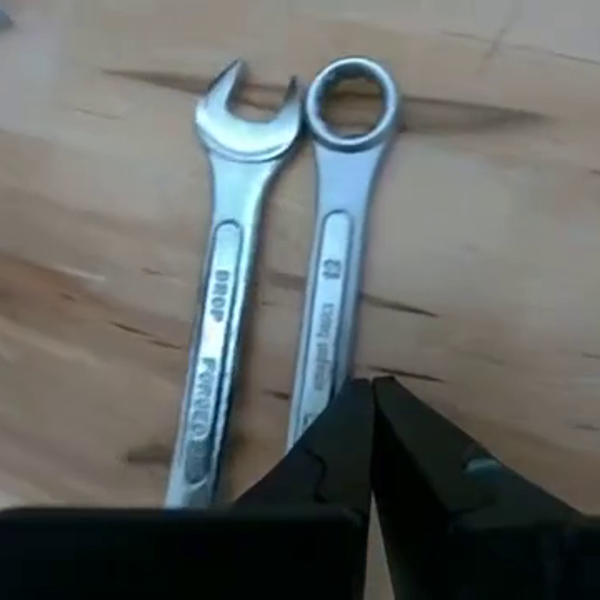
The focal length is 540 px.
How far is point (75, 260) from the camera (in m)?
0.113
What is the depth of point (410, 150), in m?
0.100
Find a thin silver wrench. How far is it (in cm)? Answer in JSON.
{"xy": [350, 155], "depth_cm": 9.9}
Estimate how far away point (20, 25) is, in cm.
12.3
